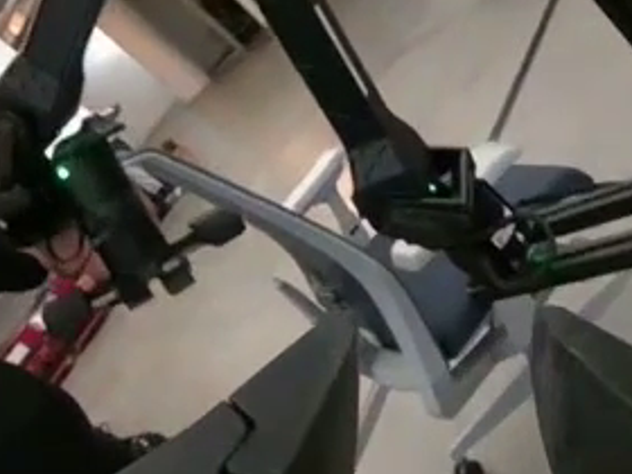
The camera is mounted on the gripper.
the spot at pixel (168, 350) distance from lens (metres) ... 3.84
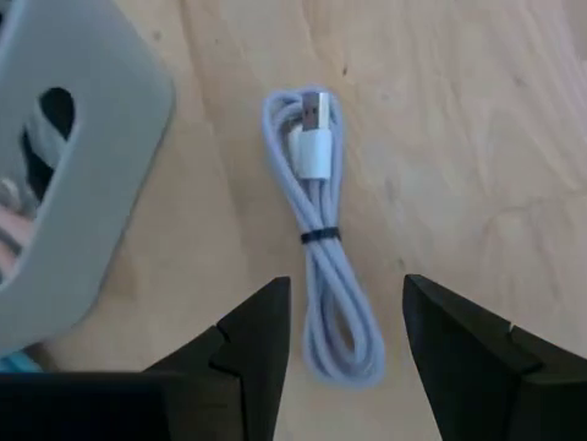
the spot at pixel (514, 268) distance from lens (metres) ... 0.14
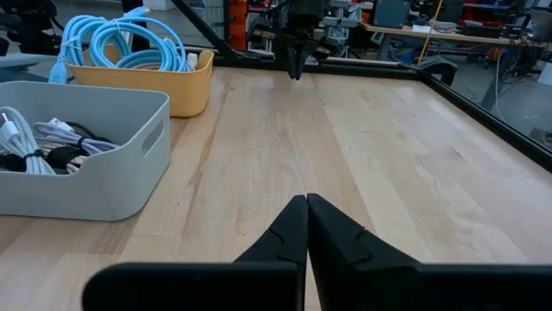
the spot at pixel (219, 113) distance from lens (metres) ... 0.41
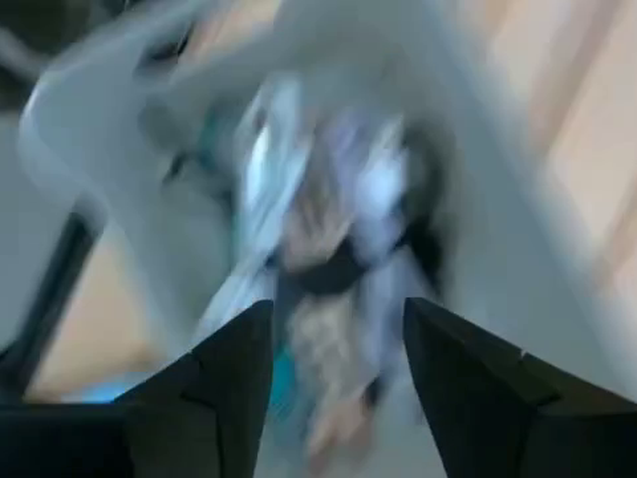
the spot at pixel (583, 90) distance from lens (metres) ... 0.21
